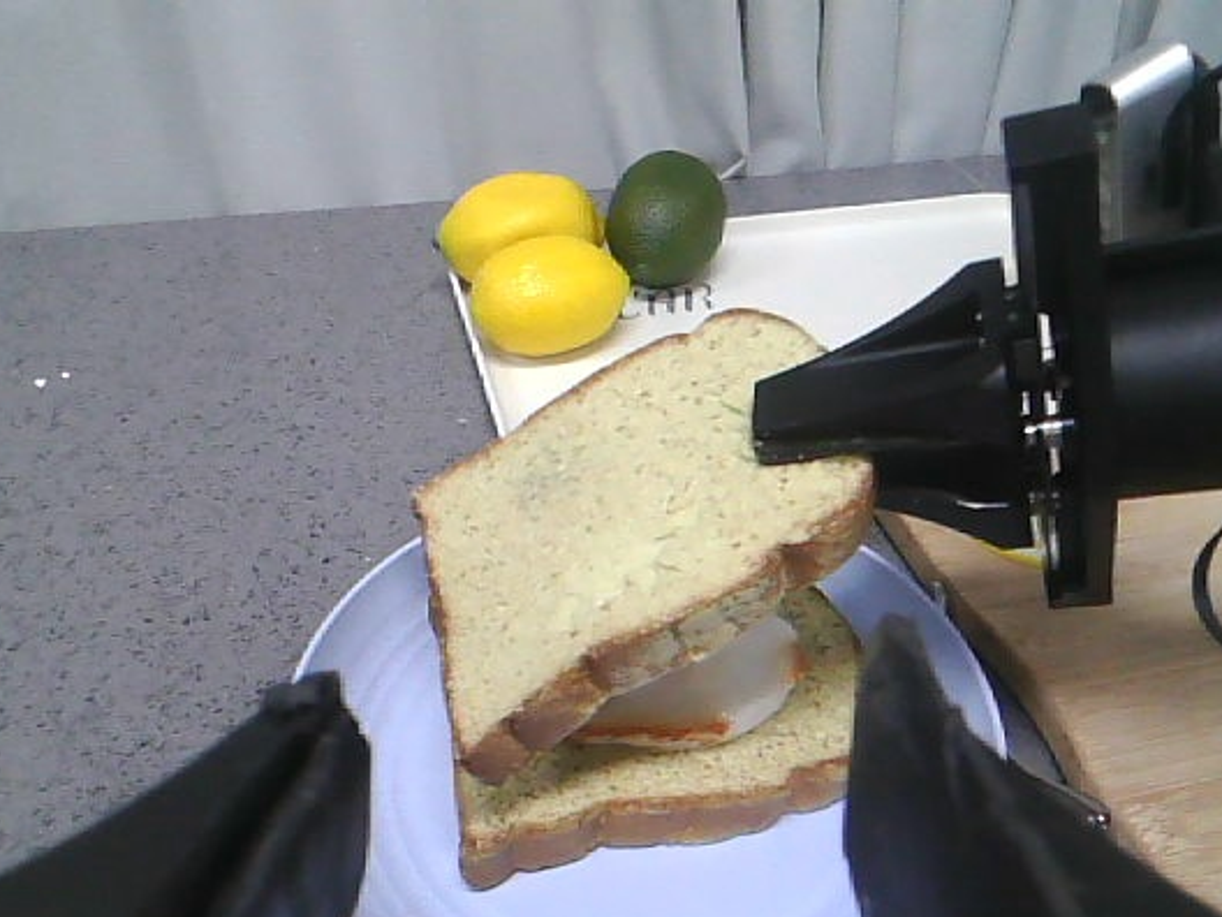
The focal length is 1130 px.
Find a lime. Give the pixel, then the depth in inches.
<665, 214>, 23.7 in
Give the pixel coordinates of a white tray.
<862, 258>
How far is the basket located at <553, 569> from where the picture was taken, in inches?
not in frame
Find the sandwich. Give the pixel, then the depth in inches.
<676, 776>, 13.6 in
Give a pixel on any bread, and its distance along the optical axis in inches.
<609, 522>, 12.5 in
